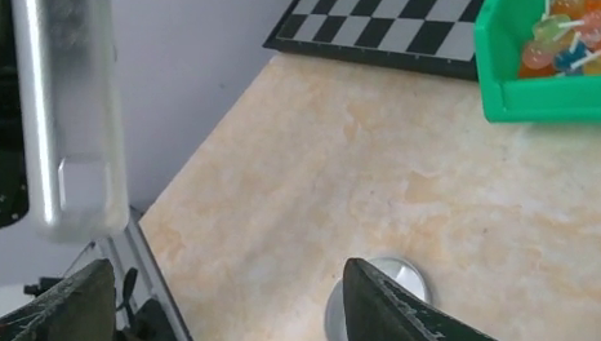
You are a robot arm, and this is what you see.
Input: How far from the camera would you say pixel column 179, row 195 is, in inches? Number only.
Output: 26.9
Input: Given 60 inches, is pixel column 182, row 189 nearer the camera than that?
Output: Yes
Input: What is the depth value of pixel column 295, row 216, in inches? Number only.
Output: 20.7
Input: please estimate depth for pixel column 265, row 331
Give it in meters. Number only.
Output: 0.474
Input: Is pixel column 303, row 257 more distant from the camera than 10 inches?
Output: Yes
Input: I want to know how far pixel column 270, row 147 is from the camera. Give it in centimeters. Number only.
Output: 61.1
